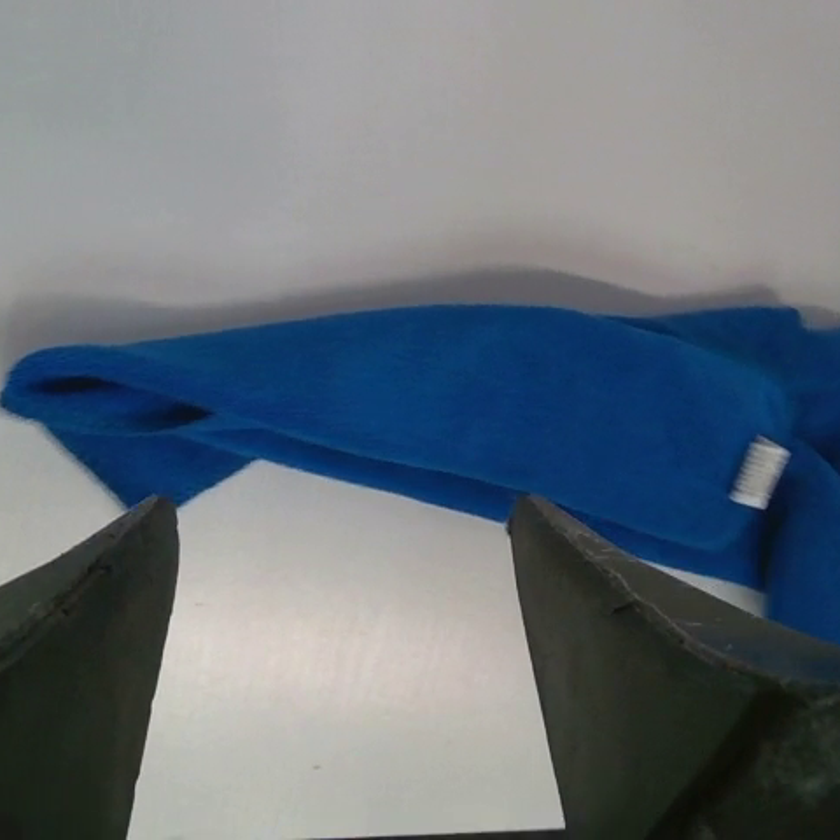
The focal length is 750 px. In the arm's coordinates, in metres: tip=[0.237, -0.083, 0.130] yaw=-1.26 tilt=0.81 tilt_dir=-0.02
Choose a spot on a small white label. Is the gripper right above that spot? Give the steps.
Small white label: at (763, 464)
Where the gripper would land: (242, 435)
Offset right in the picture: about 0.209 m
Offset up in the picture: about -0.021 m
Picture right, in the arm's axes = (cos(yaw), sin(yaw)) = (cos(-1.26), sin(-1.26)) = (0.306, -0.952)
Picture up, in the arm's axes = (-sin(yaw), cos(yaw)) = (0.952, 0.306)
Move = offset right * picture right + offset up * picture up = 0.209 * (0.306, -0.952) + (-0.021) * (0.952, 0.306) = (0.044, -0.205) m
Goal = tip + move = (0.237, -0.083) + (0.044, -0.205) = (0.281, -0.288) m
Length of the move = sqrt(0.044^2 + (-0.205)^2) = 0.210 m
Lined up (within 0.02 m)? 0.210 >= 0.02, so no
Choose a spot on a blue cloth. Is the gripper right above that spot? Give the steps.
Blue cloth: at (464, 406)
Where the gripper would land: (242, 435)
Offset right in the picture: about 0.079 m
Offset up in the picture: about 0.007 m
Picture right, in the arm's axes = (cos(yaw), sin(yaw)) = (cos(-1.26), sin(-1.26)) = (0.306, -0.952)
Picture up, in the arm's axes = (-sin(yaw), cos(yaw)) = (0.952, 0.306)
Move = offset right * picture right + offset up * picture up = 0.079 * (0.306, -0.952) + 0.007 * (0.952, 0.306) = (0.031, -0.073) m
Goal = tip + move = (0.237, -0.083) + (0.031, -0.073) = (0.268, -0.156) m
Length of the move = sqrt(0.031^2 + (-0.073)^2) = 0.079 m
Lined up (within 0.02 m)? 0.079 >= 0.02, so no
